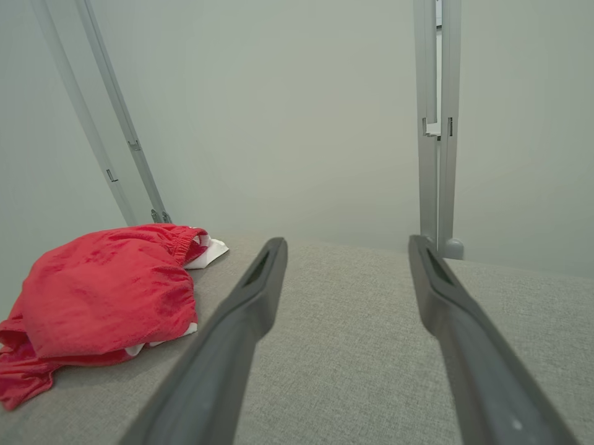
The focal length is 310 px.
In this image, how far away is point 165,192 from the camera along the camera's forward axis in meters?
1.20

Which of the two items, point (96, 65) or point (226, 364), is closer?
point (226, 364)

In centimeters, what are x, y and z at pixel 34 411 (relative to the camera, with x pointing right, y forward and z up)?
(-23.6, 29.4, -17.1)

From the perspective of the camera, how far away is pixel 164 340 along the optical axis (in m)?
0.31

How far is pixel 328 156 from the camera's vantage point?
2.413 ft

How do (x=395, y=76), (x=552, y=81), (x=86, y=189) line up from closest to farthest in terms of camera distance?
1. (x=552, y=81)
2. (x=395, y=76)
3. (x=86, y=189)

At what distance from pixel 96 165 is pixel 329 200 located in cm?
63.3

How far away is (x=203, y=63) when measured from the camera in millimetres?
836

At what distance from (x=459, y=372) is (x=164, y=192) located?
4.147 feet

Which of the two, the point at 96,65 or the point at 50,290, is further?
the point at 96,65

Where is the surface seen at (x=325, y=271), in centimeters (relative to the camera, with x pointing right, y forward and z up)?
(3.7, 39.4, -6.4)

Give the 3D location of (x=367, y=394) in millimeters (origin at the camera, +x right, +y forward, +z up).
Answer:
(53, 224, -129)

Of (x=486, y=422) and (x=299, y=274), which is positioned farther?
(x=299, y=274)

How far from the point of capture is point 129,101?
1.09 meters

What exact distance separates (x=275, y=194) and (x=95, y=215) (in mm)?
485

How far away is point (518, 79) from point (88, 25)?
3.873 feet

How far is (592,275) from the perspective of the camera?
0.50 metres

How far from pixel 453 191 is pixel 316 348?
47.8 cm

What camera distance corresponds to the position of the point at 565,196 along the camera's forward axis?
0.48m

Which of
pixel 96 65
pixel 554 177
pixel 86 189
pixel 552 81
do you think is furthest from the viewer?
pixel 96 65

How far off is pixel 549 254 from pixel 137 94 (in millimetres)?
1221

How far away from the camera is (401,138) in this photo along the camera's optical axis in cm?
61.5

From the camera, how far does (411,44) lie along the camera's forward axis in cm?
53.3
